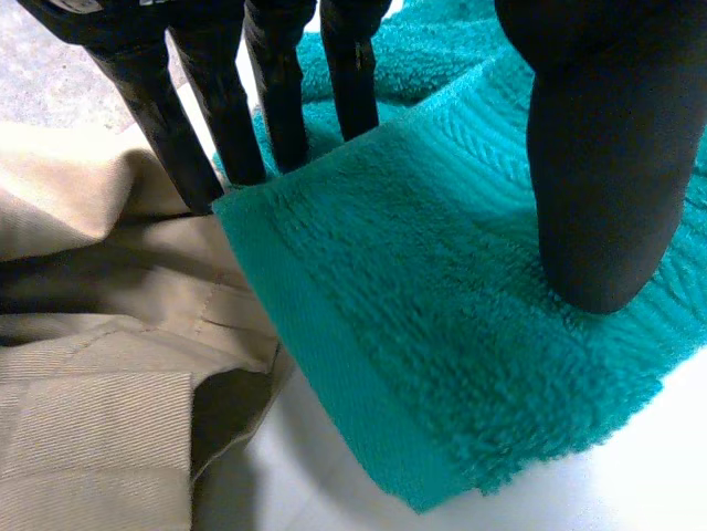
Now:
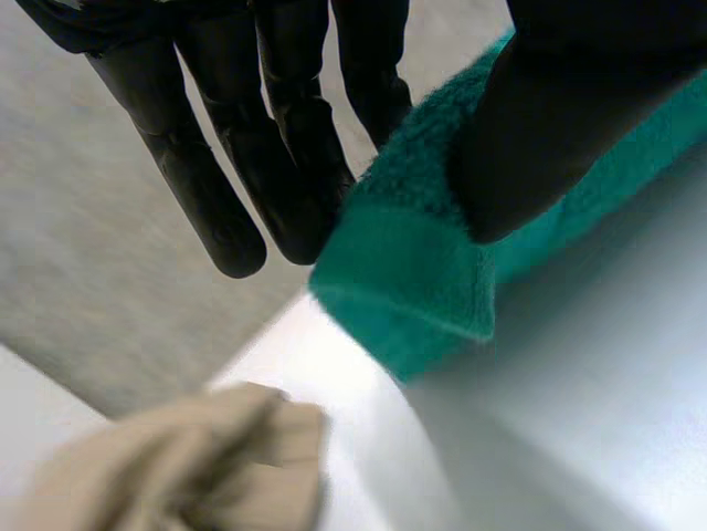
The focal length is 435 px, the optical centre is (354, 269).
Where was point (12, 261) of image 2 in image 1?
out of view
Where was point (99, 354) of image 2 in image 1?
out of view
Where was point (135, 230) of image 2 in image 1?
out of view
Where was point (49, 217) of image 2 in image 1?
out of view
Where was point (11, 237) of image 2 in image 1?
out of view
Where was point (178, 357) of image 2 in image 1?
out of view
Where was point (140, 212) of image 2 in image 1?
out of view
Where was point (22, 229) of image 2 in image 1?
out of view
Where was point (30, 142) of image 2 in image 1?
out of view
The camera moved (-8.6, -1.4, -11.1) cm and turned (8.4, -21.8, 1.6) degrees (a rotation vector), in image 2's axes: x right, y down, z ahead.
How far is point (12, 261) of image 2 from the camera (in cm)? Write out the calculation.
Same point in image 1: out of view, so can't triangulate
Estimated depth ≈ 56.9 cm
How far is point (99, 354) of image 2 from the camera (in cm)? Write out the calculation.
Same point in image 1: out of view, so can't triangulate
Estimated depth ≈ 62.8 cm
